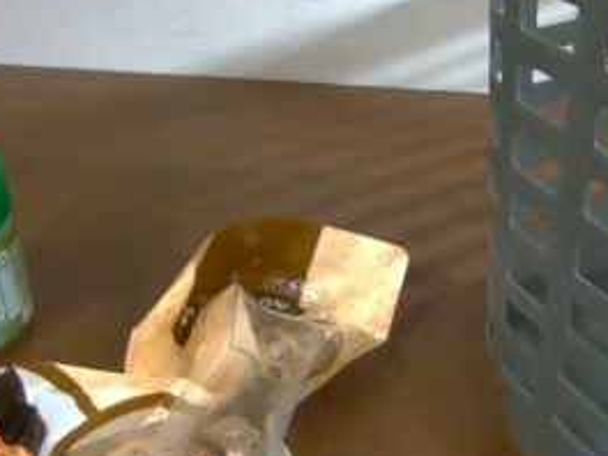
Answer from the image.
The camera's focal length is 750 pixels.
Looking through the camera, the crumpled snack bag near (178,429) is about 0.255 meters away.
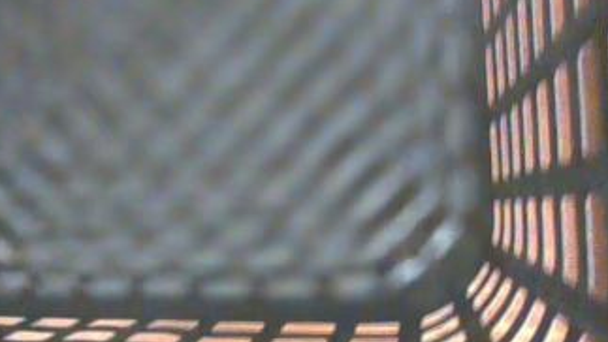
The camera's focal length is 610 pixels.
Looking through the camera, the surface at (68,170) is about 0.366 meters away.
